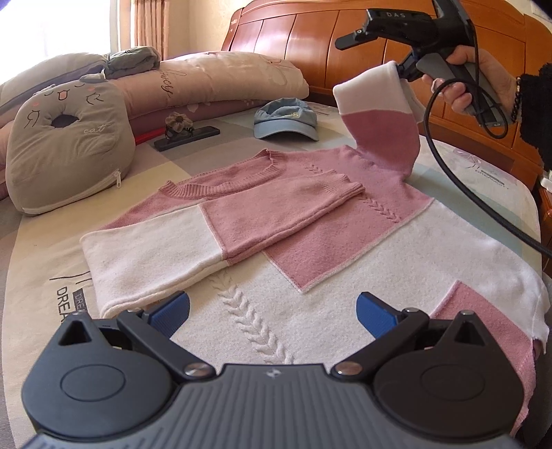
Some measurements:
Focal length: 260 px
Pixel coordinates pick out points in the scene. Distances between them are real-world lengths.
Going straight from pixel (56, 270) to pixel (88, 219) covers 112 millimeters.
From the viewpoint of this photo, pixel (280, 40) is 1046 millimeters away.
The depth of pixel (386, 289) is 225 millimeters.
